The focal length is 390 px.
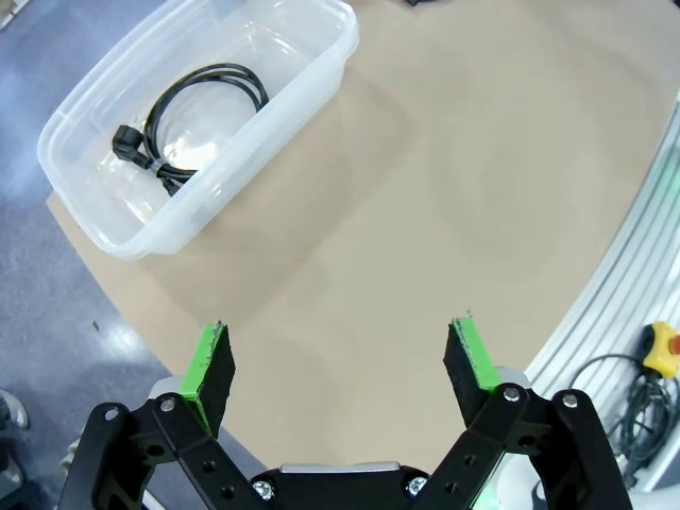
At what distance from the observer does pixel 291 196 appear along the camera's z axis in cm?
42.0

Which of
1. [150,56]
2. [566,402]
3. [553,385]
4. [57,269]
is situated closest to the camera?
[566,402]

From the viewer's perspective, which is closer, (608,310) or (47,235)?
(608,310)

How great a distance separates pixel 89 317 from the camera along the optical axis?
4.311ft

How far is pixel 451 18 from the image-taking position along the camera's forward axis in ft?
1.489

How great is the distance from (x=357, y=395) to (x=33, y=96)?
7.309ft

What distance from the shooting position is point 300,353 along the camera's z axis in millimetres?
396

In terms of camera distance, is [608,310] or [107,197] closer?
[107,197]

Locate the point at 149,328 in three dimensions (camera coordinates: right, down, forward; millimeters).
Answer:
(-217, 78, 400)

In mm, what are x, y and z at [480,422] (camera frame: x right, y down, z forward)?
(36, 41, 87)

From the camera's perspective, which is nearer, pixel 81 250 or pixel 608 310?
pixel 81 250

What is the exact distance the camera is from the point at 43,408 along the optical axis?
4.098 ft

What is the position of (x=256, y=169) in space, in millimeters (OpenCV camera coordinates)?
(-91, -101, 410)

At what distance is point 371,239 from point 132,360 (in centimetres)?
126.7

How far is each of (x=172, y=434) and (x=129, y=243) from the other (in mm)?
257

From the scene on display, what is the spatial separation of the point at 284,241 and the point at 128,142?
219 millimetres

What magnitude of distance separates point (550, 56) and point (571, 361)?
47.0 cm

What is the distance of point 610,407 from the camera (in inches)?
20.14

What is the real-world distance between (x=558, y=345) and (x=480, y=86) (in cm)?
40.5

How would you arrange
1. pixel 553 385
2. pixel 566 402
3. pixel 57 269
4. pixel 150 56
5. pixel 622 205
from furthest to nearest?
pixel 57 269
pixel 553 385
pixel 622 205
pixel 150 56
pixel 566 402

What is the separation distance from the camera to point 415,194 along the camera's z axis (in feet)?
1.369

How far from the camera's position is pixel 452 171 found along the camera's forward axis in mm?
421

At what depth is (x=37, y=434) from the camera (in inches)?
48.36
